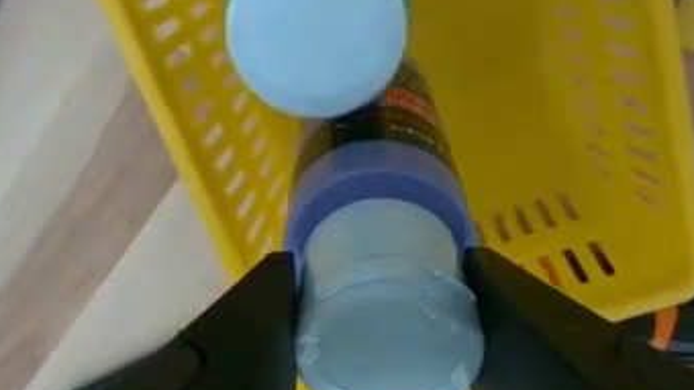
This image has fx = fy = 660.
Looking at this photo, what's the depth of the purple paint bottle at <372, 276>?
9.1 cm, roughly.
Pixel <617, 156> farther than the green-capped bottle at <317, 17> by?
Looks like 8.2 cm.
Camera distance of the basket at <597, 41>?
Approximately 16.5 cm.
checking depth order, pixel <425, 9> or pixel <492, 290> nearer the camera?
Pixel <492, 290>.
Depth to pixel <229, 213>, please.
Roughly 16.1 cm.
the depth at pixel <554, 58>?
Approximately 19.3 cm.
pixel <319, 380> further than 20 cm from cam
no
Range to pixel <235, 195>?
Approximately 16.5 cm.
